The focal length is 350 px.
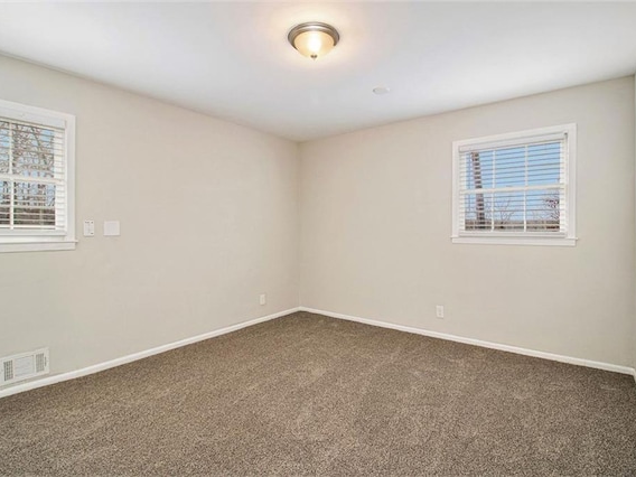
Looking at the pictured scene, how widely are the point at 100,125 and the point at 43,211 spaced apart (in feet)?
2.82

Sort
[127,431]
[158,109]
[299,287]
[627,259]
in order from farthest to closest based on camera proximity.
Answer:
1. [299,287]
2. [158,109]
3. [627,259]
4. [127,431]

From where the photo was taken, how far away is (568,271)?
320 cm

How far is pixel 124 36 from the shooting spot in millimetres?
2339

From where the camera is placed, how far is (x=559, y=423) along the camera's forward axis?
87.4 inches

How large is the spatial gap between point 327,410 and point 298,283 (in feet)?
9.58

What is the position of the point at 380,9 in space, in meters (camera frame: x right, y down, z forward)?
(0.36, -1.34, 2.05)

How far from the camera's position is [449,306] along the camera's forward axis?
388 centimetres

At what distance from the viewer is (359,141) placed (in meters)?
4.56

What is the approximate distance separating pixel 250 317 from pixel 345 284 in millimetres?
1326

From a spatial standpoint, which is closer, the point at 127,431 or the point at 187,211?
the point at 127,431

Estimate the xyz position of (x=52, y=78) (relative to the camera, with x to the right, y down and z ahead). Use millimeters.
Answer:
(-2127, -1276, 2806)

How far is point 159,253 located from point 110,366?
110 centimetres

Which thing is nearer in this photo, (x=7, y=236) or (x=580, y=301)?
(x=7, y=236)

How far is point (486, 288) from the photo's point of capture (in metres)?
3.65

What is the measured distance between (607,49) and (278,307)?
4244mm

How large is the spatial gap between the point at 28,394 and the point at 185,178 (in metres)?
2.24

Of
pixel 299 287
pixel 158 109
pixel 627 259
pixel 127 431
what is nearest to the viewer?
pixel 127 431

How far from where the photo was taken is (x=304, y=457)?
1895mm

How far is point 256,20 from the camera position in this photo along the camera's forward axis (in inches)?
84.9

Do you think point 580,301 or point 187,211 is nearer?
point 580,301

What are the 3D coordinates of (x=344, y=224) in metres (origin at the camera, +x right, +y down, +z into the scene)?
(0.36, -0.19, 4.74)

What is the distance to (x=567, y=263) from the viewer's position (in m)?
3.20
